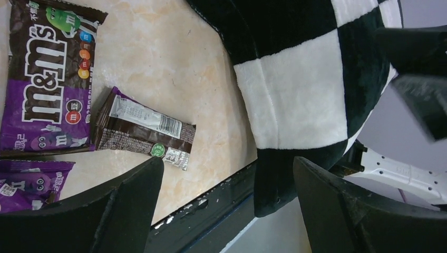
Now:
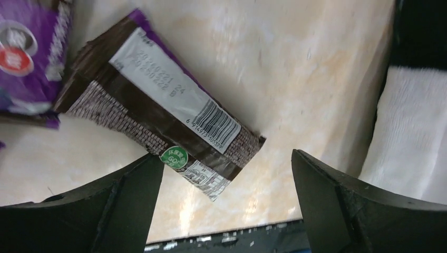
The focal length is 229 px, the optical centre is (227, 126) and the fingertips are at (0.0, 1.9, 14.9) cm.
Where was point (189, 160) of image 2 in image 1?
[165, 148]
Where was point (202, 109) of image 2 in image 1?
[160, 120]
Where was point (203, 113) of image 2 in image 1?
[161, 122]
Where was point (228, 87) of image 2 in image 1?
[164, 103]
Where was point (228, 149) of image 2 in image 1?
[181, 135]
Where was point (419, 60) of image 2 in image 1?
[242, 59]
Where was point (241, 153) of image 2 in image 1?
[188, 135]
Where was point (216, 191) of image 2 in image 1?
[185, 162]
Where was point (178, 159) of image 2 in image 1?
[160, 150]
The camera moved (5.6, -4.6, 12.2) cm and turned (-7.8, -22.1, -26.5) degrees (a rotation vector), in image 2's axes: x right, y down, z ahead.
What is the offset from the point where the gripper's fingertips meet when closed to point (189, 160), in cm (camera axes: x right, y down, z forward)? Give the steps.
In image 1: (165, 148)
Lens distortion: small
Corrected for the turn = (165, 148) rotated by (7.8, 22.1, 26.5) degrees = (256, 108)
Shift in x = 256 − 189 = 67 px
Pixels from centre = 256 − 227 = 29 px
Depth = (focal length × move right − pixels from centre × move ahead) / shift = (229 × 5.6 − 29 × 12.2) / 67 = (1282.4 − 353.8) / 67 = 928.6 / 67 = 13.9 cm
Right of the camera = (x − centre x) × depth / focal length = (189 − 227) × 13.9 / 229 = -2.3 cm
Down from the camera = (y − centre y) × depth / focal length = (160 − 126) × 13.9 / 229 = 2.1 cm
From the fingertips = (right, down, depth) − fingertips = (-2.3, 2.1, 13.9) − (0.0, 1.9, 14.9) = (-2.3, 0.2, -1.0) cm
Would closing now pinch that exact spot? maybe
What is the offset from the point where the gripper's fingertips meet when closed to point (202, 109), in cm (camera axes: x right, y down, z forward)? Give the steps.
In image 1: (160, 120)
Lens distortion: small
Corrected for the turn = (160, 120) rotated by (7.8, 22.1, 26.5) degrees = (264, 81)
Shift in x = 264 − 202 = 62 px
Pixels from centre = 264 − 227 = 37 px
Depth = (focal length × move right − pixels from centre × move ahead) / shift = (229 × 5.6 − 37 × 12.2) / 62 = (1282.4 − 451.4) / 62 = 831 / 62 = 13.4 cm
Right of the camera = (x − centre x) × depth / focal length = (202 − 227) × 13.4 / 229 = -1.5 cm
Down from the camera = (y − centre y) × depth / focal length = (109 − 126) × 13.4 / 229 = -1.0 cm
From the fingertips = (right, down, depth) − fingertips = (-1.5, -1.0, 13.4) − (0.0, 1.9, 14.9) = (-1.5, -2.9, -1.5) cm
Would closing now pinch that exact spot? no
